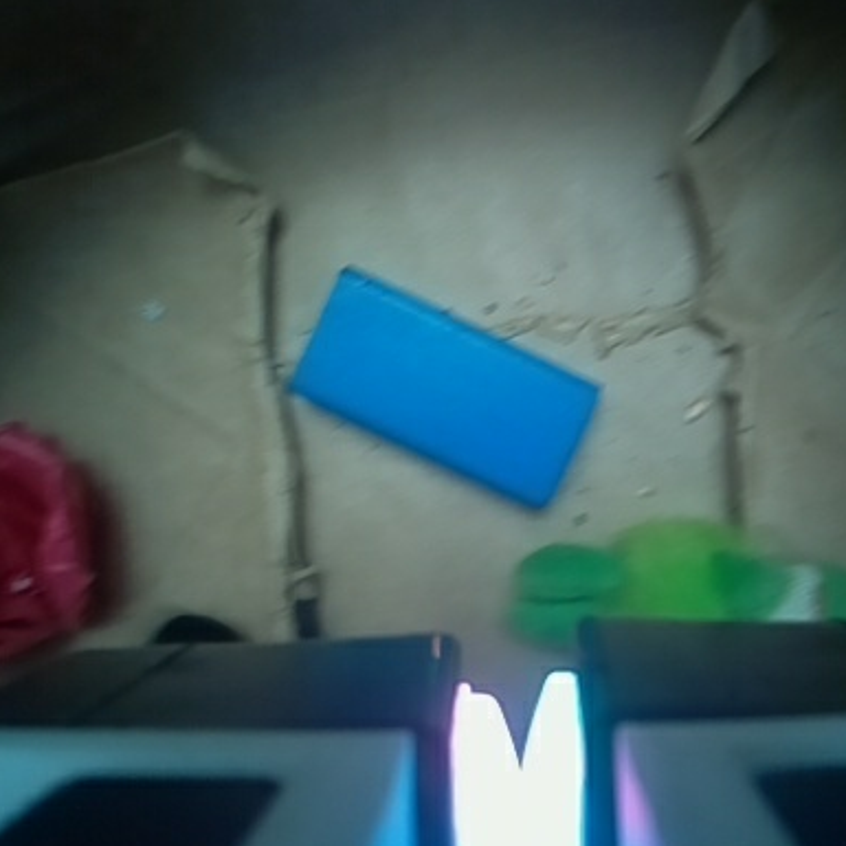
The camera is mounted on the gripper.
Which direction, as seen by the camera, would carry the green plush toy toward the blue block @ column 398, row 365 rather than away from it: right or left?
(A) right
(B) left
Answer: (B)
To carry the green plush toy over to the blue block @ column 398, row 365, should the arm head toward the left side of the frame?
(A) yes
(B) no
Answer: (A)
